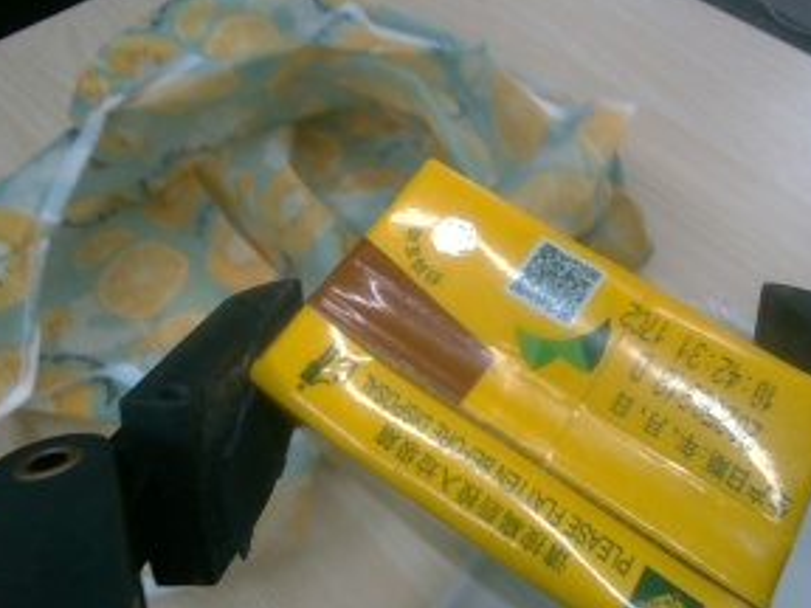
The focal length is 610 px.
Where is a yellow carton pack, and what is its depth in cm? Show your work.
Pixel: (516, 336)
Endpoints: (329, 277), (792, 540)
Size in pixels = √((792 − 329)² + (540 − 277)²) = 532 px
True size ≈ 5.9 cm
Distance from the camera = focal length × true size ÷ size in pixels = 610 × 5.9 ÷ 532 = 6.8 cm
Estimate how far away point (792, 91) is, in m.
0.41
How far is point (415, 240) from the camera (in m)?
0.08
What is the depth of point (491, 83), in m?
0.32
